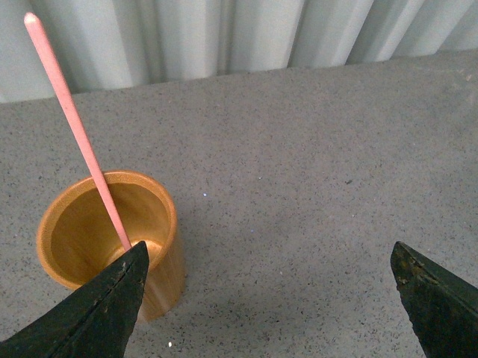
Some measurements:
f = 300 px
how should u move the fingers to reach the pink chopstick (side, height, depth)
I need it in metres. Round it. Use a full sentence.
=> The hand-frame displacement from the fingertips to the pink chopstick is 0.11 m left, 0.06 m up and 0.09 m forward.
